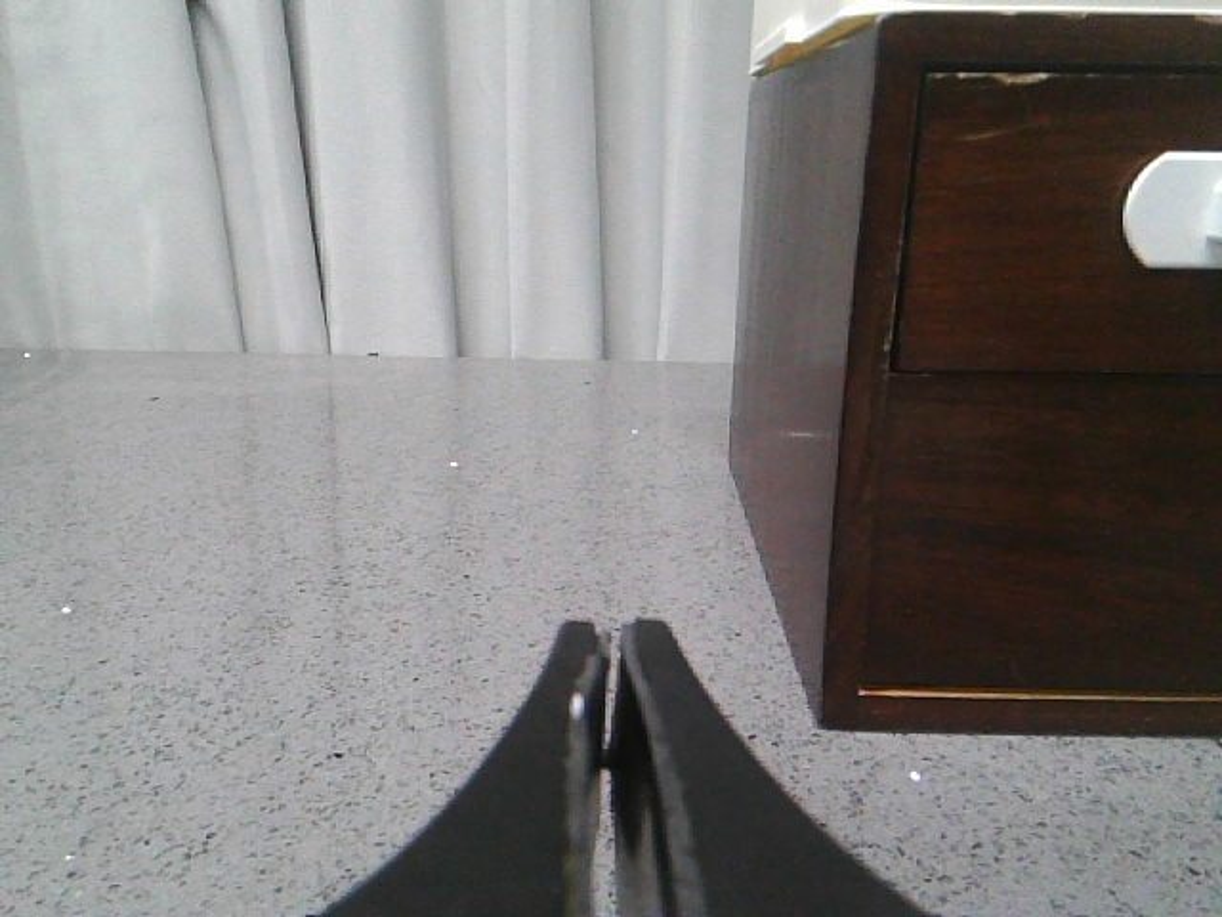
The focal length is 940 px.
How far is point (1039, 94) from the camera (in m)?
0.244
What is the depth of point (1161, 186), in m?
0.247
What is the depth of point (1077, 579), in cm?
28.2
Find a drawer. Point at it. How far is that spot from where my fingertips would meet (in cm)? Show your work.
Where the fingertips would meet: at (609, 688), depth: about 11.6 cm
Drawer: at (1020, 281), depth: about 25.8 cm
Forward = object depth - fingertip depth = 25.8 - 11.6 = 14.2 cm
Right of the fingertips: about 11.1 cm
Down from the fingertips: about -7.1 cm
Straight-line distance = sqrt(forward^2 + right^2 + down^2) = sqrt(14.2^2 + 11.1^2 + (-7.1)^2) = 19.4 cm
